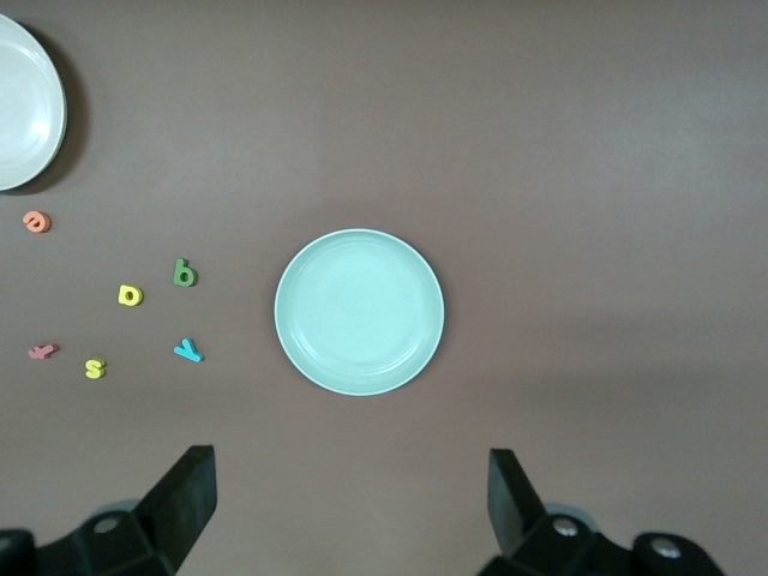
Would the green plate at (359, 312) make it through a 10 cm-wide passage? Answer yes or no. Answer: no
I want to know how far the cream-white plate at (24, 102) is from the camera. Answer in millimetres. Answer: 535 mm
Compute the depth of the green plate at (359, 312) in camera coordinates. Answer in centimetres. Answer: 56.3 cm
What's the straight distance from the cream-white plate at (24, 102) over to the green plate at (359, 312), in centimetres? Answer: 46.0 cm
